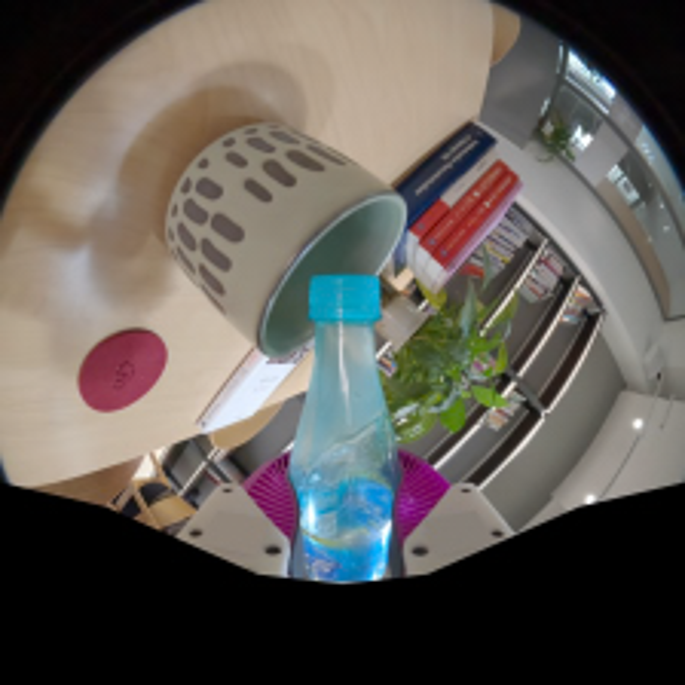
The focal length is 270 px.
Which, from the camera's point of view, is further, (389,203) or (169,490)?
(169,490)

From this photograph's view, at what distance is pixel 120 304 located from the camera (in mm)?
116

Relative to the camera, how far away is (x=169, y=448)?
6.714 feet

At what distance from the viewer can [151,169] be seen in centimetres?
7.7

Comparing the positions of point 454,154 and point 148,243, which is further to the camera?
point 454,154

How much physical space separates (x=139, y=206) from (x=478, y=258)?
204.5cm

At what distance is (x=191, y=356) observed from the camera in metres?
0.222

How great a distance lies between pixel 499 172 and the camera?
26.6 centimetres

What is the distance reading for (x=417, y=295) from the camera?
5.638 ft

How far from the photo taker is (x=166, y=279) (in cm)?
13.9

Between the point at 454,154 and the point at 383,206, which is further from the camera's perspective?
the point at 454,154

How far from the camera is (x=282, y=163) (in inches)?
3.06

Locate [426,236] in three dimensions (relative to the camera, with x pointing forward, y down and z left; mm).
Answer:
(288, -123, -98)

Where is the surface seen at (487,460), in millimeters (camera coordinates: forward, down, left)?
(1768, 956, -1161)

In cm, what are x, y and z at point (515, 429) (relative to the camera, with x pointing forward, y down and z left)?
(175.3, 71.5, -139.5)

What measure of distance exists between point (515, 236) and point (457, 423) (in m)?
1.888

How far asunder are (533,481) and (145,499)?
301.1cm

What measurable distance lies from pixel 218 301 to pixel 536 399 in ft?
6.688

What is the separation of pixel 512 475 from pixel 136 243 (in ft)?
8.506

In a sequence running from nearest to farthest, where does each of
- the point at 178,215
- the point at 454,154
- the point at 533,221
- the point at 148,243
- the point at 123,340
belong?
the point at 178,215 < the point at 148,243 < the point at 123,340 < the point at 454,154 < the point at 533,221

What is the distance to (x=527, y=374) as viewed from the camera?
5.762ft

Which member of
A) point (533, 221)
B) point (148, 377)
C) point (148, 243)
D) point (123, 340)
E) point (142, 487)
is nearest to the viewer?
point (148, 243)

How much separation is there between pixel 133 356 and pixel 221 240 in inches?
5.46
